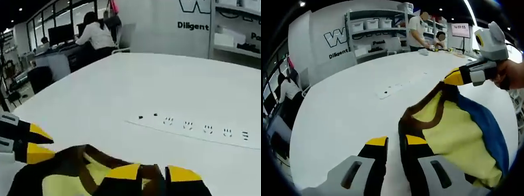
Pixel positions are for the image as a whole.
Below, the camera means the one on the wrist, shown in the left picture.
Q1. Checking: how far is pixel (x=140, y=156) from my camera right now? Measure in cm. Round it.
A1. about 21 centimetres

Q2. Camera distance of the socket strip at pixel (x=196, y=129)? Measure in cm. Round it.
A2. about 25 centimetres

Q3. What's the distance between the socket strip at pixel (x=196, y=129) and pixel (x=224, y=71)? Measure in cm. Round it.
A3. about 43 centimetres

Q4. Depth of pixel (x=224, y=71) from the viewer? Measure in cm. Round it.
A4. about 51 centimetres

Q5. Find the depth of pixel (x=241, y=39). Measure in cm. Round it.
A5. about 138 centimetres

